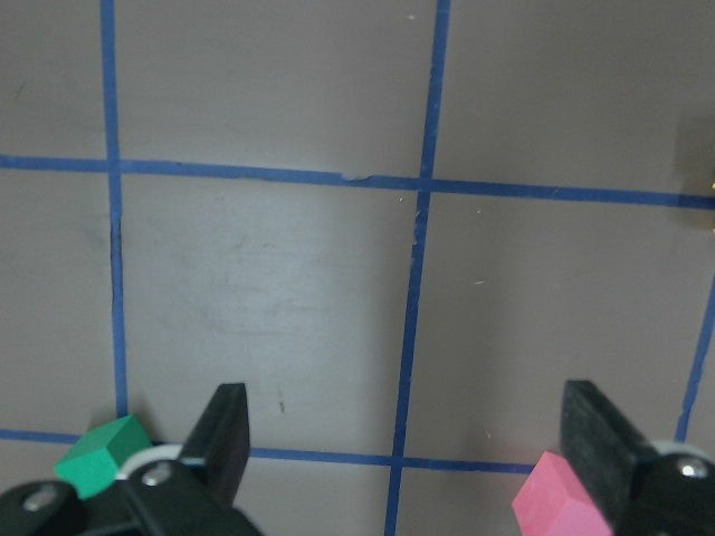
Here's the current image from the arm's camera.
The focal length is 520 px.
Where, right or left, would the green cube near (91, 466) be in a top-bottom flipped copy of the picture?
Left.

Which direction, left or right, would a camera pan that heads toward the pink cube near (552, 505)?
Right.

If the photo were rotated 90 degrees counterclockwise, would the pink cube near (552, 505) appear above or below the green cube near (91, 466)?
Above.

